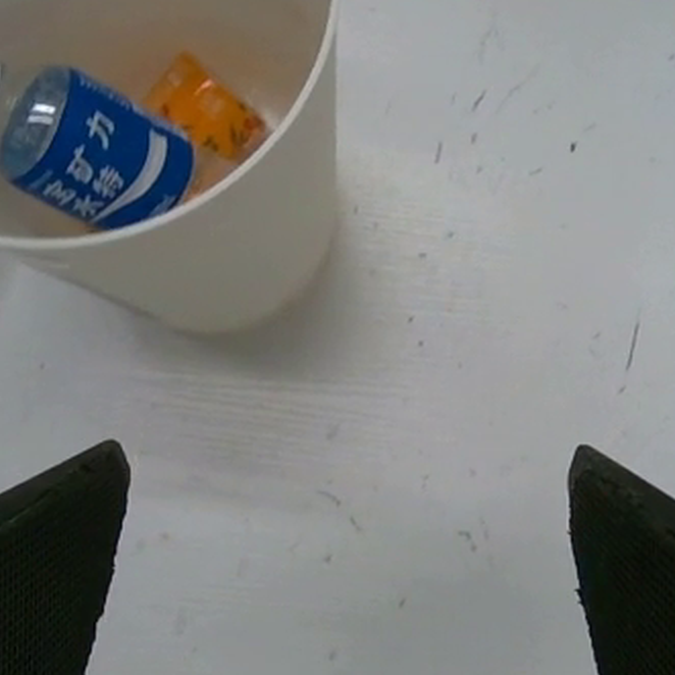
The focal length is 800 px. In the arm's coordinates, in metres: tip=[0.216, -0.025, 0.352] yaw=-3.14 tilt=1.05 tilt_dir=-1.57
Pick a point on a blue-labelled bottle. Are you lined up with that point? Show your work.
Blue-labelled bottle: pixel (78, 145)
Spot straight below the gripper: (371, 492)
Error right in the picture ≈ -0.128 m
Error up in the picture ≈ 0.146 m
Picture right, in the arm's axes = (cos(yaw), sin(yaw)) = (cos(-3.14), sin(-3.14)) = (-1.000, -0.002)
Picture up, in the arm's axes = (-sin(yaw), cos(yaw)) = (0.002, -1.000)
Move = error right * picture right + error up * picture up = -0.128 * (-1.000, -0.002) + 0.146 * (0.002, -1.000) = (0.128, -0.146) m
Target = tip + move = (0.216, -0.025) + (0.128, -0.146) = (0.344, -0.171) m
Length of the move = sqrt(0.128^2 + (-0.146)^2) = 0.194 m
Lined up (within 0.02 m)? 0.194 >= 0.02, so no
